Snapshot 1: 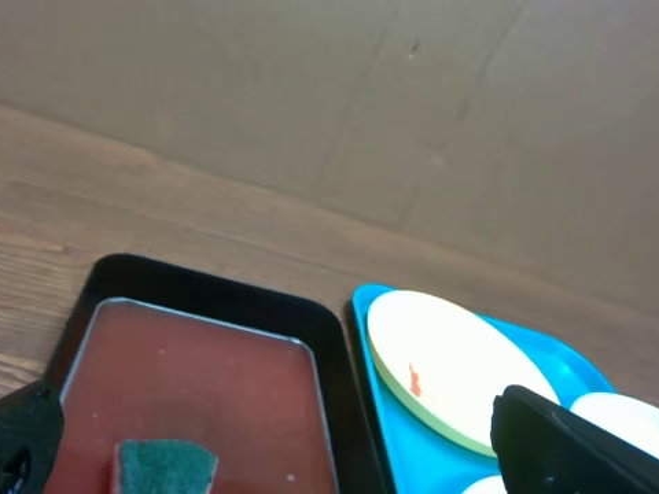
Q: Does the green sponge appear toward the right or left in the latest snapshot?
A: Left
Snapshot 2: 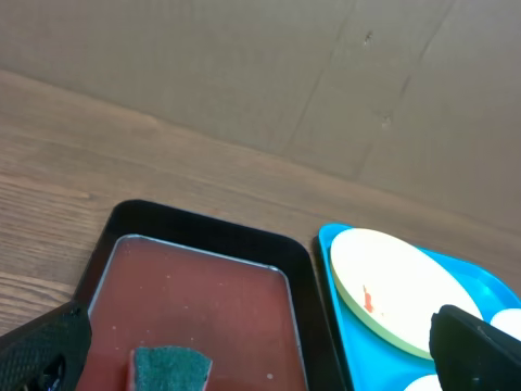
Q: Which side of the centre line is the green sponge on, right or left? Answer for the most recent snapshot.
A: Left
